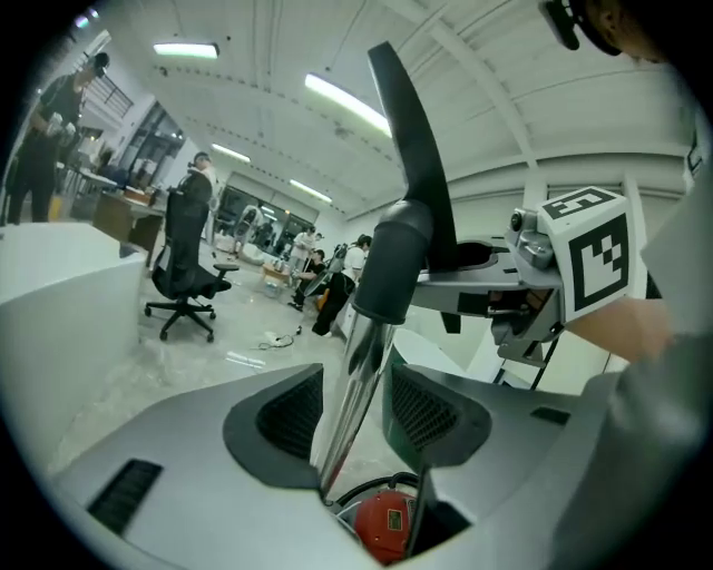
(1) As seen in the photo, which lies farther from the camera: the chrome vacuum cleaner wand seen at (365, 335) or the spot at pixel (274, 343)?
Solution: spot at pixel (274, 343)
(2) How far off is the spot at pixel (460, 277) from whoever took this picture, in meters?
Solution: 0.11
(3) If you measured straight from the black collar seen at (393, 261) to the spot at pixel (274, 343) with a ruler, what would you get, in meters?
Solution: 1.79
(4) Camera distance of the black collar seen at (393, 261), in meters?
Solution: 0.09
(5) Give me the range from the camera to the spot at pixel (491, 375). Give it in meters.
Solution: 1.05
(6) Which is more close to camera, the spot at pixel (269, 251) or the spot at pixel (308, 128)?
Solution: spot at pixel (308, 128)
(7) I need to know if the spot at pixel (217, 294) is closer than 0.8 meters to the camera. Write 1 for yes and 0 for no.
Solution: 0
